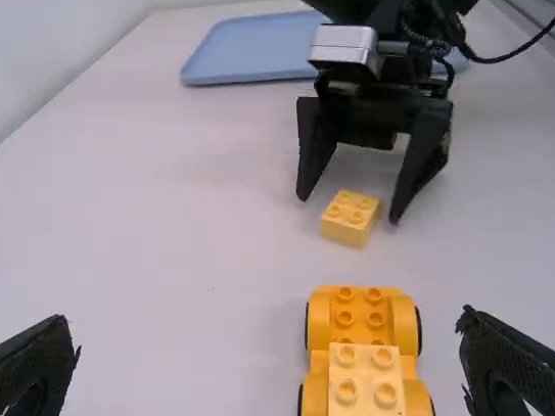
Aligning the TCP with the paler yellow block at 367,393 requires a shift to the right.
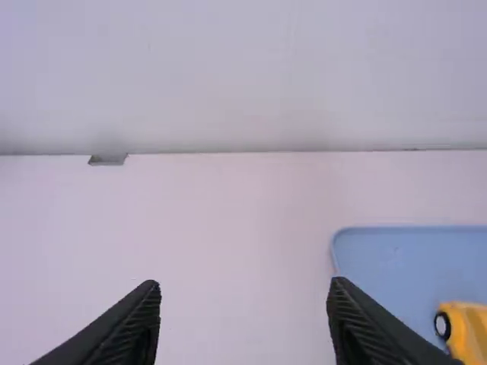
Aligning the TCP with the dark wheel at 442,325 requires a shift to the right.
